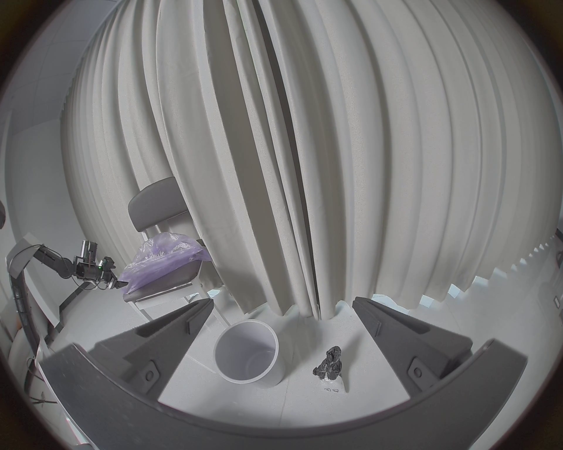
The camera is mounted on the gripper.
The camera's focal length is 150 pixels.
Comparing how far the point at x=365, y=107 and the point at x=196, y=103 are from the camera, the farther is the point at x=196, y=103.
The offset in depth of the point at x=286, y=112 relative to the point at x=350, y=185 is -0.103 m.
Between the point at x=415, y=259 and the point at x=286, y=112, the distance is 0.685 m.
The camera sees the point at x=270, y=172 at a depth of 0.405 m.
